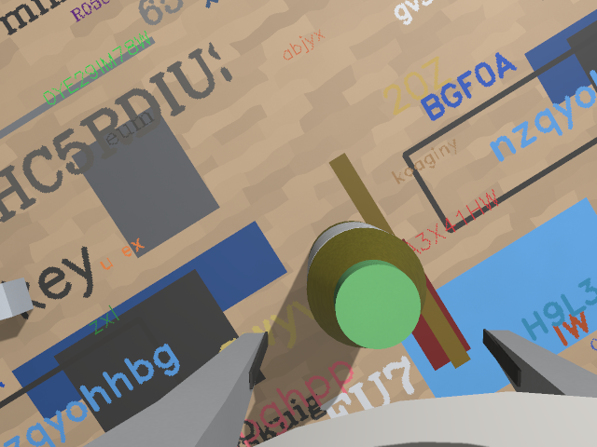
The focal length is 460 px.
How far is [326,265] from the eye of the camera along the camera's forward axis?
184 millimetres

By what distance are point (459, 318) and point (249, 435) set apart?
14.1 cm

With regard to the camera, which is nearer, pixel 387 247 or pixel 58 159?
pixel 387 247

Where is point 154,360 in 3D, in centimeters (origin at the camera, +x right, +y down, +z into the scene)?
(-8.3, 8.0, 27.1)

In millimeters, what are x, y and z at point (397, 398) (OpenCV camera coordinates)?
(59, 103, 269)

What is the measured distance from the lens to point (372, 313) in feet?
0.525

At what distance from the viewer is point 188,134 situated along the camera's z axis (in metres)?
0.264

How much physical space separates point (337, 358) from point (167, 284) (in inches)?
4.22

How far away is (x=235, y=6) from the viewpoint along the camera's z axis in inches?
10.21

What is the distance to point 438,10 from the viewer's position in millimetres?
256

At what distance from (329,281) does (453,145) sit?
0.131m

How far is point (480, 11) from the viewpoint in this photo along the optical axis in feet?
0.838

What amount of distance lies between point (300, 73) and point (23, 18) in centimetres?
15.5

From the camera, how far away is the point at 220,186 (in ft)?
0.869

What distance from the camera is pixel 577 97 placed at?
256 millimetres
